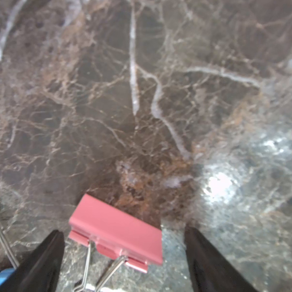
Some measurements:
Checking: how far is the pink clip at (112, 219) from my camera right now? Reply in plain English. Answer: Roughly 92 millimetres from the viewpoint.
Please check if the fingers are aligned to the pink clip at (112, 219) within 30 millimetres. Write 1 for yes and 0 for no. Answer: 1
